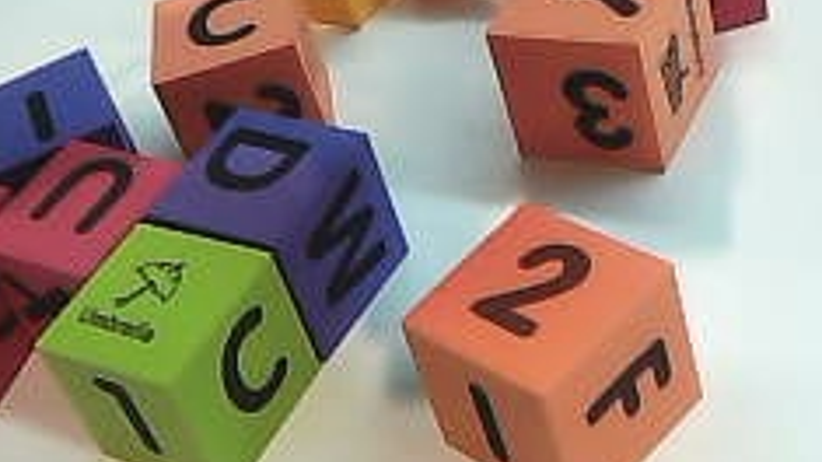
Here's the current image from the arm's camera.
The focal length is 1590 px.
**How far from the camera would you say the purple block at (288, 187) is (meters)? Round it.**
0.46

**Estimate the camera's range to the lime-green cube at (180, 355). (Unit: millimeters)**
423

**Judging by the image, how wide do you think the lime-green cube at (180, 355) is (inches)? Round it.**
3

